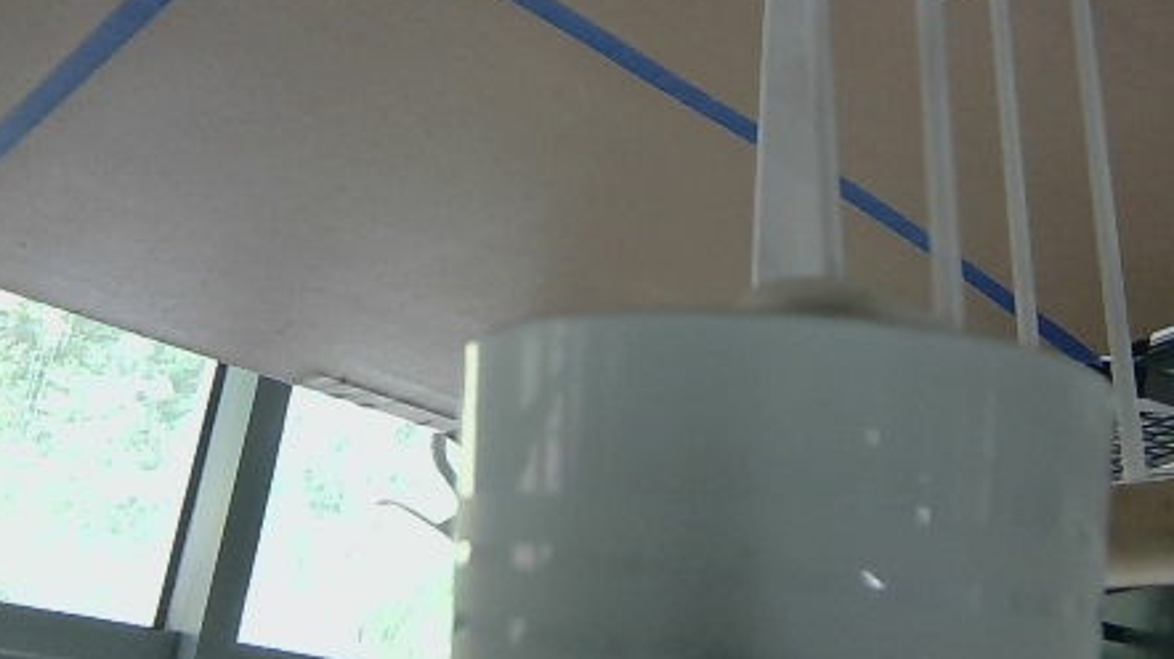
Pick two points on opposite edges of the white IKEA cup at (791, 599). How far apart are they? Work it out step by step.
Physical size ≈ 5.6 cm
Opposite edges: (458, 590), (1095, 609)
Size in the image = √((1095 - 458)² + (609 - 590)²) = 637 px
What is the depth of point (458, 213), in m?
0.49
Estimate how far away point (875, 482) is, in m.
0.09
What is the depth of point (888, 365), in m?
0.10
